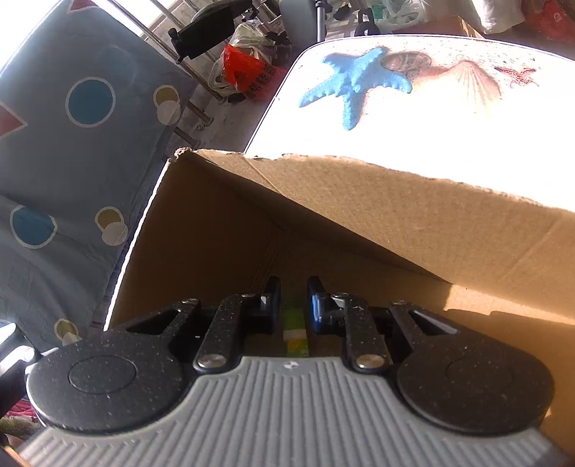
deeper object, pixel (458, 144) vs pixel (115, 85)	pixel (115, 85)
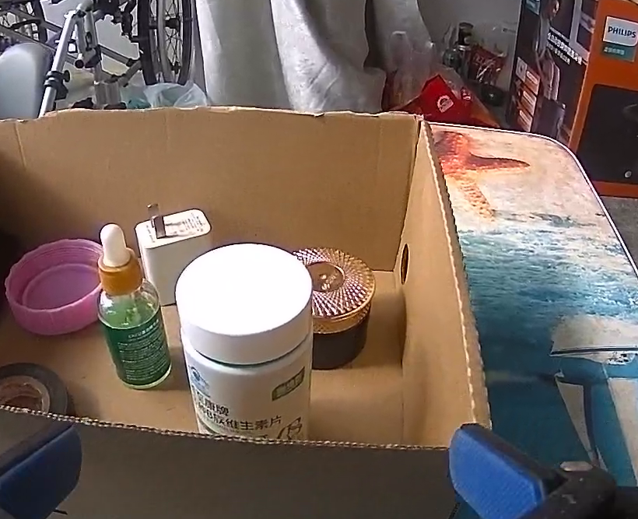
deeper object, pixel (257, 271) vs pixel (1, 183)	pixel (1, 183)
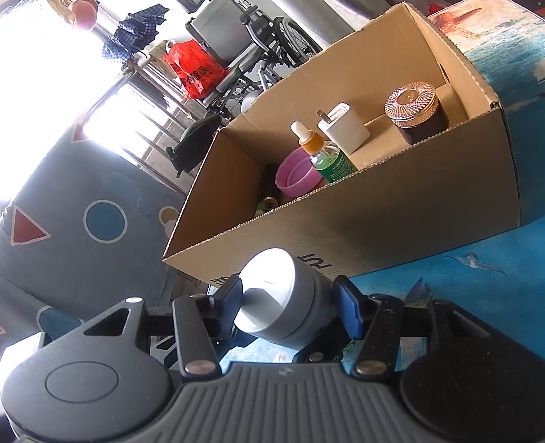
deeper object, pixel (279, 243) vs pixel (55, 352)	pixel (279, 243)
